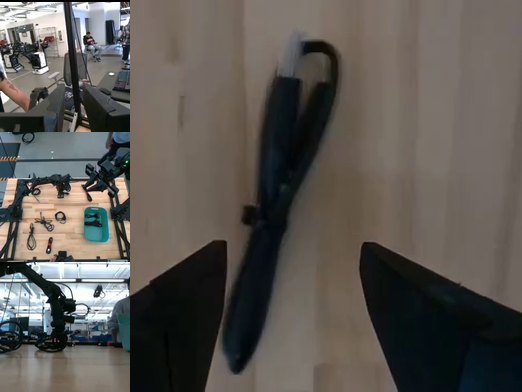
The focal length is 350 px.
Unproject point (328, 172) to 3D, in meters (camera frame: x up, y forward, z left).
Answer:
(0.008, 0.123, 0.000)

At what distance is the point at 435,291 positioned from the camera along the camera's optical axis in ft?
0.252

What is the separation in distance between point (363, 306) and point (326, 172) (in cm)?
5.2

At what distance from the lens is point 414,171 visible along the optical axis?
0.127 m

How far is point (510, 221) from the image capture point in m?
0.135

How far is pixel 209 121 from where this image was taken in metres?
0.115

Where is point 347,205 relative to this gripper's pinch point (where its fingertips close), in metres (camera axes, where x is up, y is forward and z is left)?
(0.017, 0.016, -0.015)

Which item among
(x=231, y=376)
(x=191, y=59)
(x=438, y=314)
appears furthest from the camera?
(x=231, y=376)

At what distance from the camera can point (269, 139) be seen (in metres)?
0.112

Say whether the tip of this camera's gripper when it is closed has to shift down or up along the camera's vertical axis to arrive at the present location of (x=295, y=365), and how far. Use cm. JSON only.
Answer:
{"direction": "down", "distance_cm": 4.5}

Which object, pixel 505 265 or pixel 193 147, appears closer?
pixel 193 147

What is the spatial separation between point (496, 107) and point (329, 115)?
0.183ft

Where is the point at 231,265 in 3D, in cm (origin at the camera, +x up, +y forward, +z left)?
(-2.5, 12.4, 3.4)

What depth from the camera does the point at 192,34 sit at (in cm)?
11.0

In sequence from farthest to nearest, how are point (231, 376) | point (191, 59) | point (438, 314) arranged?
point (231, 376)
point (191, 59)
point (438, 314)

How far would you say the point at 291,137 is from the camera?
0.114 m

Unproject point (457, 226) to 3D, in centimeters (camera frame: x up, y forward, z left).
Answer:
(-1.1, 13.2, -4.5)

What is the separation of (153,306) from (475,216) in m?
0.111

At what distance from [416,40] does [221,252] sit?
3.59 inches

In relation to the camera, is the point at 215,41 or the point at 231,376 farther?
the point at 231,376

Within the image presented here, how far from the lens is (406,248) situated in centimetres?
13.1

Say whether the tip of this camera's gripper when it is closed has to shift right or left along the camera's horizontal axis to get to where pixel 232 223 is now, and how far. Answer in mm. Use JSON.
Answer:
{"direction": "left", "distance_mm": 25}

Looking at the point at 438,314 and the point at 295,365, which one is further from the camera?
the point at 295,365

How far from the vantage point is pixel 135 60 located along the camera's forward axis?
108 mm

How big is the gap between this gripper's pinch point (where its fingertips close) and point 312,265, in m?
0.019

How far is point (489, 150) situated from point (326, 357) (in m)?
0.094
